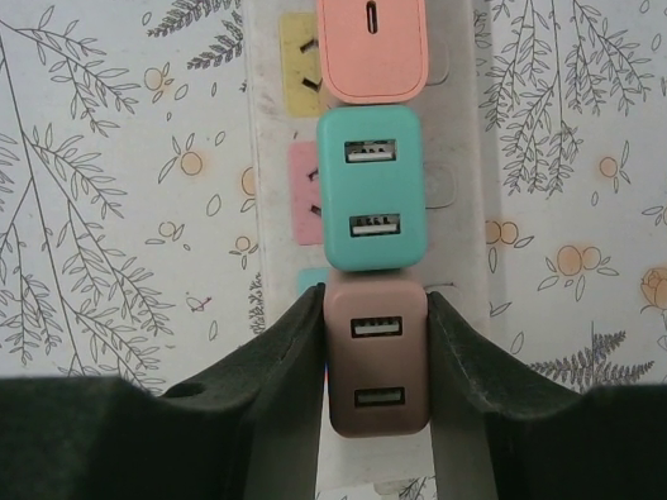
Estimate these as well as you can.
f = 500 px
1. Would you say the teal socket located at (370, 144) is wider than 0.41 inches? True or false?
True.
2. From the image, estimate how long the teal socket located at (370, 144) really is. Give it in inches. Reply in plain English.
It comes to about 1.6 inches.
